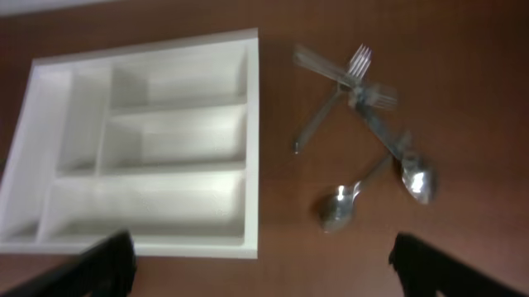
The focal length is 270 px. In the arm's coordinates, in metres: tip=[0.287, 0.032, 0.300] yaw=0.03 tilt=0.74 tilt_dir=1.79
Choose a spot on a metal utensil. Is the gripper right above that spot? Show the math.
Metal utensil: pixel (335, 214)
Going straight down, the gripper lands at: (297, 233)
Offset right in the picture ≈ 0.054 m
Offset up in the picture ≈ 0.027 m
Picture right, in the arm's axes = (cos(yaw), sin(yaw)) = (cos(0.03), sin(0.03)) = (1.000, 0.030)
Picture up, in the arm's axes = (-sin(yaw), cos(yaw)) = (-0.030, 1.000)
Move = offset right × picture right + offset up × picture up = 0.054 × (1.000, 0.030) + 0.027 × (-0.030, 1.000) = (0.053, 0.029) m
New position = tip + move = (0.287, 0.032) + (0.053, 0.029) = (0.340, 0.061) m
Length of the move = √(0.053² + 0.029²) = 0.060 m
Lined up (within 0.02 m)? 0.060 ≥ 0.02, so no
